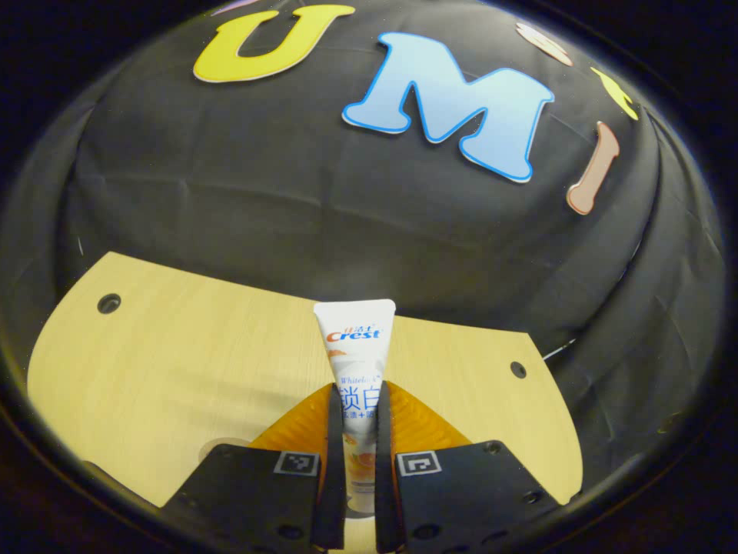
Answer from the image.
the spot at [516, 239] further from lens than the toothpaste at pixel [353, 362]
Yes

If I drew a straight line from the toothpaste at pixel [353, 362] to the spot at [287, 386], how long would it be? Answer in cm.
29.1

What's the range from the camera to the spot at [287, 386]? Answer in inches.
13.5

